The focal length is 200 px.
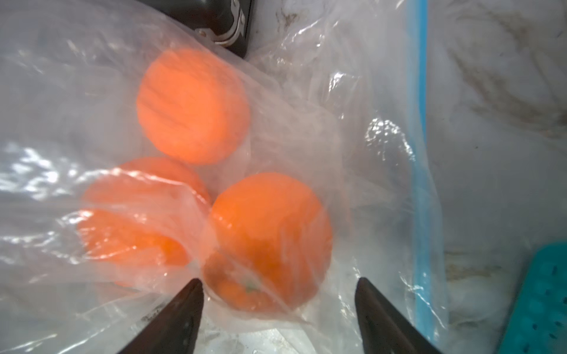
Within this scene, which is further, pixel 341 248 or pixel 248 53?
pixel 248 53

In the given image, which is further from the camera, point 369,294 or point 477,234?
point 477,234

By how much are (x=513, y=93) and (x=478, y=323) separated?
150 mm

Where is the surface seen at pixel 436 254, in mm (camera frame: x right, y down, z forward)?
(111, 52, 140)

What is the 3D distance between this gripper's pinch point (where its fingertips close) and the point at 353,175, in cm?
9.7

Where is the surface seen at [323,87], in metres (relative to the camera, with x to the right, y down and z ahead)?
(0.036, -0.068, 0.164)

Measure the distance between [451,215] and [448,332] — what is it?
0.074m

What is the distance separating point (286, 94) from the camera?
169mm

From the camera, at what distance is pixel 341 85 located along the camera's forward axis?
0.161 m

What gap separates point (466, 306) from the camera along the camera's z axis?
13.4 cm

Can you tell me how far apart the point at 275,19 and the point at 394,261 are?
0.209 m

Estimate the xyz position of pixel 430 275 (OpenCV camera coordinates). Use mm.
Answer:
(106, 65, 140)

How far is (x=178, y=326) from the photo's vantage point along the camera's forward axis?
0.241 ft

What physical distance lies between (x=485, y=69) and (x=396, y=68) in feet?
0.197

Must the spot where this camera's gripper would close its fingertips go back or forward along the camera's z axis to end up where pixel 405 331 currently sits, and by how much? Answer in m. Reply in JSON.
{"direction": "back", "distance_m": 0.031}

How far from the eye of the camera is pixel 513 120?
13.8 centimetres

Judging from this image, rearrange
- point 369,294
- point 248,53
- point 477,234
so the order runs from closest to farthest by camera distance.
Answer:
point 369,294, point 477,234, point 248,53

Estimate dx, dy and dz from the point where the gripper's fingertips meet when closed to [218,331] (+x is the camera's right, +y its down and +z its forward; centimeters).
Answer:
(-5.1, 7.1, 7.0)

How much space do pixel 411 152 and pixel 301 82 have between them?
0.330 ft

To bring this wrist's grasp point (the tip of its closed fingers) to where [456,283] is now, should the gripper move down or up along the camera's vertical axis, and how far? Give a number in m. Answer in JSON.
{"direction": "down", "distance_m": 0.018}

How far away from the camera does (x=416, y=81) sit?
0.152m

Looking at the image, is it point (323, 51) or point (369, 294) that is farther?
point (323, 51)

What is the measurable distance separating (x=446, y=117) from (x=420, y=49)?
53 mm

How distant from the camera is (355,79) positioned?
0.159 meters

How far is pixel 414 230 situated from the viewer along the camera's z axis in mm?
144

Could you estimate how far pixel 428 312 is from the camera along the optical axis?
0.138 m

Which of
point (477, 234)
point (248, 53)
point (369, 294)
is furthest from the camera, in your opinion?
point (248, 53)
